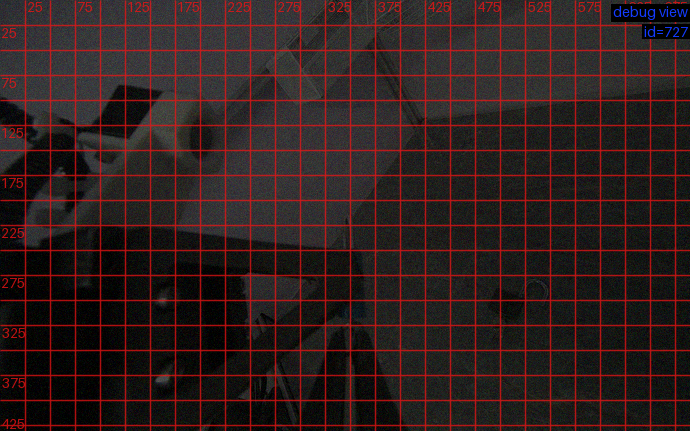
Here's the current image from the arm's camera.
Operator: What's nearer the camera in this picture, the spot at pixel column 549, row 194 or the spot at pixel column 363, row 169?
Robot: The spot at pixel column 549, row 194
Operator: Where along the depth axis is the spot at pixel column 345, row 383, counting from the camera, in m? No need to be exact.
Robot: 0.07 m
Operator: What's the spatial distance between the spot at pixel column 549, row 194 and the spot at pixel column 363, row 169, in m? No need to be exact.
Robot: 0.46 m
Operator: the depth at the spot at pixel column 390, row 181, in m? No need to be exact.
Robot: 0.66 m
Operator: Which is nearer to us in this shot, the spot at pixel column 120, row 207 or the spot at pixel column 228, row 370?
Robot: The spot at pixel column 228, row 370
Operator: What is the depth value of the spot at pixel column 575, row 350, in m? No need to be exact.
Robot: 0.26 m
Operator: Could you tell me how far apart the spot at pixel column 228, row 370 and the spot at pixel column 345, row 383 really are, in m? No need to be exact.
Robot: 0.04 m
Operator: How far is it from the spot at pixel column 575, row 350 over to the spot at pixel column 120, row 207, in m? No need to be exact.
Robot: 0.40 m
